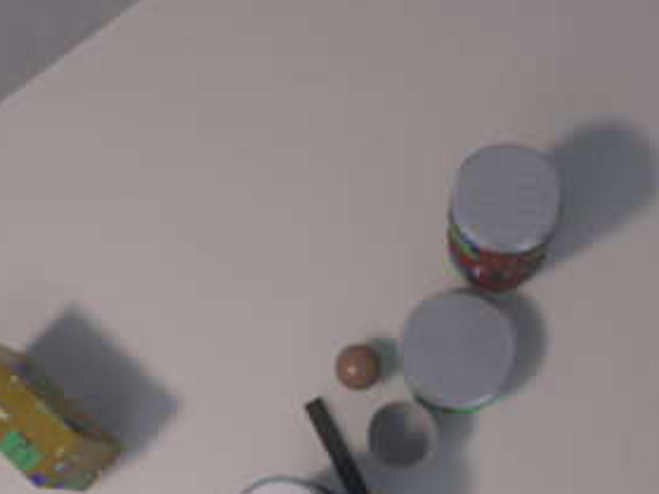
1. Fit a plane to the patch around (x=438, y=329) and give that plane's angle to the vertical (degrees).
90
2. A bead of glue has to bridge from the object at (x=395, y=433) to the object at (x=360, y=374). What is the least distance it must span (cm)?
2.1
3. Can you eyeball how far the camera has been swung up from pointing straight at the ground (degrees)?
18
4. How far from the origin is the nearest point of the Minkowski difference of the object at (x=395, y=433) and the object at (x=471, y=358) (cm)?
0.7
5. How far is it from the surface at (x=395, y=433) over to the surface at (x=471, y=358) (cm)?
7.9
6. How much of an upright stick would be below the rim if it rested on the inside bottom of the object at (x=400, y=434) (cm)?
3.7
